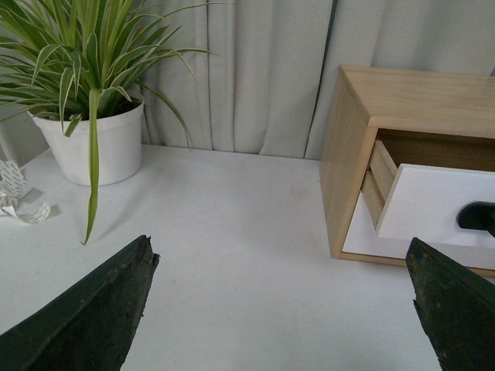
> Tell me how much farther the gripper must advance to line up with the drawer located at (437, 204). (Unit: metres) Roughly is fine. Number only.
0.15
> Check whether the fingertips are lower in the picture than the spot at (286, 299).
no
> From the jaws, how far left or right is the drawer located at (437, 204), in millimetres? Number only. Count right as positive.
156
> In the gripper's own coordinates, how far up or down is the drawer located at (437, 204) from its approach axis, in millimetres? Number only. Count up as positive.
-78
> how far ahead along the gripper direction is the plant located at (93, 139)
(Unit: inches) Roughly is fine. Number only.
12
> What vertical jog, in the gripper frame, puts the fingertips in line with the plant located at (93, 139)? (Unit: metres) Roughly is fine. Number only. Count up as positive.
-0.08
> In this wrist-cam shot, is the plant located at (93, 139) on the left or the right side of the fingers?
left
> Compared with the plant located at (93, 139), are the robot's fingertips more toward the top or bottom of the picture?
bottom
